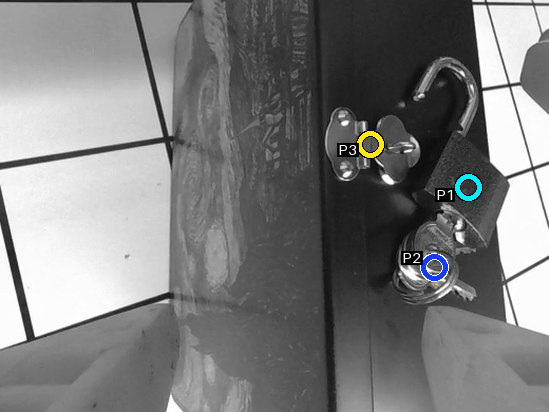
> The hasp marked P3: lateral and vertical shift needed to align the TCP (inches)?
Move 0.9 inches right and 0.9 inches up to align with the hasp marked P3.
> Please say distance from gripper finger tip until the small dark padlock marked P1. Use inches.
That's about 3.0 inches.
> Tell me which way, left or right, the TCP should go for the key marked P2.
Right.
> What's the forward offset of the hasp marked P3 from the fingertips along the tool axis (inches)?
The hasp marked P3: 2.1 inches.
